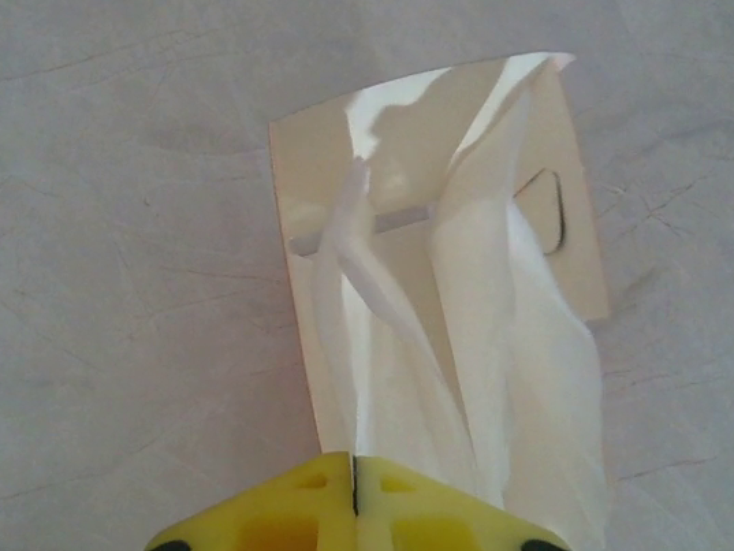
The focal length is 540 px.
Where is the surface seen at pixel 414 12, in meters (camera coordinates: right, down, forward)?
(0.018, -0.102, 0.210)

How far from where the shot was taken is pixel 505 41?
0.213m

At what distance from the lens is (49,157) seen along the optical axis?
18.5 centimetres

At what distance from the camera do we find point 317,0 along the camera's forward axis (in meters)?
0.206

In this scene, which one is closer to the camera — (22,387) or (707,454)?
(22,387)

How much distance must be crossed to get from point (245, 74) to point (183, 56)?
0.024 metres

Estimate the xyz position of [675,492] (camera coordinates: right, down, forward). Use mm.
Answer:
(110, 78, 194)

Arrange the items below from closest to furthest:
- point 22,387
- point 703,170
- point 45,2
1. point 22,387
2. point 45,2
3. point 703,170

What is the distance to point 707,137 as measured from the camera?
0.712 ft

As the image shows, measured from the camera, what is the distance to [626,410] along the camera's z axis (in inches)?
7.72

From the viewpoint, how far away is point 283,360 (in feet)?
0.605

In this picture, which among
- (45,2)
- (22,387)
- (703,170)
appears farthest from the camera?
(703,170)

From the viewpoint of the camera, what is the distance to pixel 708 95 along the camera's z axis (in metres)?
0.220

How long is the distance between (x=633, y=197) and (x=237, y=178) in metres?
0.150

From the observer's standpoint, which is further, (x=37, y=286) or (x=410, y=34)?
(x=410, y=34)

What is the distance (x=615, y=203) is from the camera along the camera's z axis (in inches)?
8.18

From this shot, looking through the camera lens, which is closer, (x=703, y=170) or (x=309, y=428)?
(x=309, y=428)

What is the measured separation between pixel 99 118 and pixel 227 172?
0.050 m

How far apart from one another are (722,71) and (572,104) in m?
0.067

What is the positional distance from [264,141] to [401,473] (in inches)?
5.72

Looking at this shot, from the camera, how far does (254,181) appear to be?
193 millimetres

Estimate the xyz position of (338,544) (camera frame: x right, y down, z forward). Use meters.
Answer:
(-0.003, 0.032, 0.062)

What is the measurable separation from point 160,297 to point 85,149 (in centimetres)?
6.0
